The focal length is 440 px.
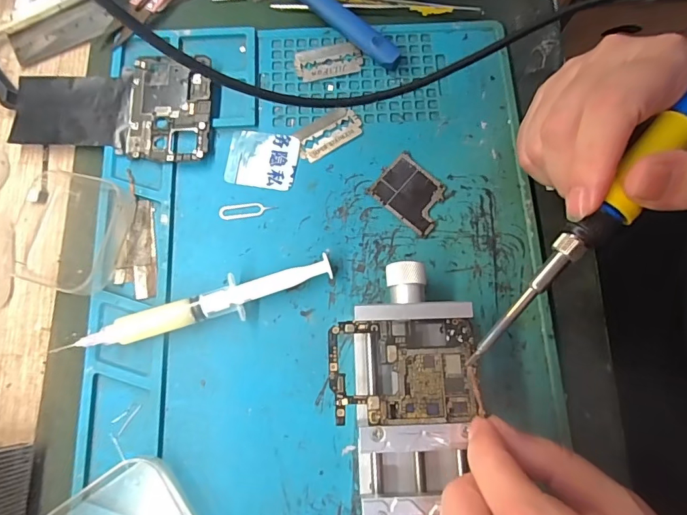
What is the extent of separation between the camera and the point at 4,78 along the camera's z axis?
0.27 meters

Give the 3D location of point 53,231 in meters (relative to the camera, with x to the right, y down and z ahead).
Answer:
(-0.167, -0.015, 0.256)

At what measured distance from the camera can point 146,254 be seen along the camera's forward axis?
0.816ft

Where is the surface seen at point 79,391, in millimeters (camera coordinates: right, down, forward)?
(-139, 70, 234)

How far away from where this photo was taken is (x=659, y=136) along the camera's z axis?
183 mm

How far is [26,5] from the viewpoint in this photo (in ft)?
0.92

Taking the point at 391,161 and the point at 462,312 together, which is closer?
the point at 462,312

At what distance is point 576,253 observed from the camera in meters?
0.19

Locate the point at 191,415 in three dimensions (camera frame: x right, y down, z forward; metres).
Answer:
(-0.078, 0.081, 0.229)

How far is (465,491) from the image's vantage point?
168 mm

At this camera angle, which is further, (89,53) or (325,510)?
(89,53)

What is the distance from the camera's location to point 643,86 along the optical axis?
17.0 centimetres

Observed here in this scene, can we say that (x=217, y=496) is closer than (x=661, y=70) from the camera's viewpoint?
No

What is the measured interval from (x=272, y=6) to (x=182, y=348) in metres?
0.22

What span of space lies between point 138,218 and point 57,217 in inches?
1.93

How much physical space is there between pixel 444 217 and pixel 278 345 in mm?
118

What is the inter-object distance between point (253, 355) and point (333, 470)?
7.1cm

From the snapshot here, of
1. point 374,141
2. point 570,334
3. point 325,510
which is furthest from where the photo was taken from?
point 374,141

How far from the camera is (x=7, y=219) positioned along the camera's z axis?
25.7 cm

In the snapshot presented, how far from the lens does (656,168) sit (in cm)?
16.6

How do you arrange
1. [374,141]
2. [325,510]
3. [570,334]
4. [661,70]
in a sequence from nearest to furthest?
[661,70]
[325,510]
[570,334]
[374,141]

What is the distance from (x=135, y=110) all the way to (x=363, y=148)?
13.8 centimetres

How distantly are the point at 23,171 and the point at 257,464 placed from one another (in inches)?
8.63
